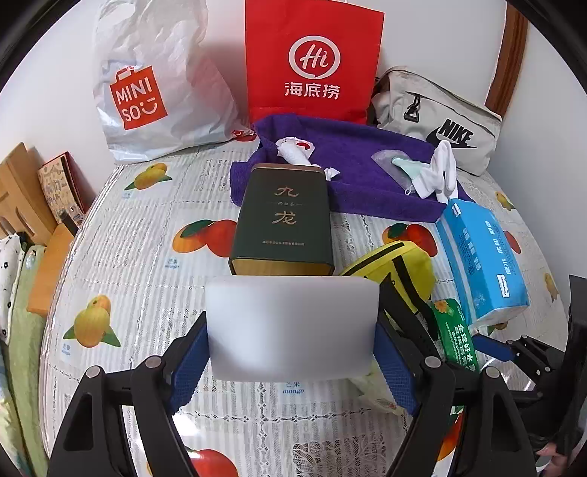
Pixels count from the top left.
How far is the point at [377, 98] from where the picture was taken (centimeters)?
40.5cm
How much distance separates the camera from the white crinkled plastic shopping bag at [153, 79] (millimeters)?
219mm
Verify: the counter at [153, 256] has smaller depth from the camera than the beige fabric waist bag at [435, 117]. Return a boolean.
True
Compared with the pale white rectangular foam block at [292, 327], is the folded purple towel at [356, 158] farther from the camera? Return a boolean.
True
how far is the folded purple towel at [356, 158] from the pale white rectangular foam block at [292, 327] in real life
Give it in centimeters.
33.9cm
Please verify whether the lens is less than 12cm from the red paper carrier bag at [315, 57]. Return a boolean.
False
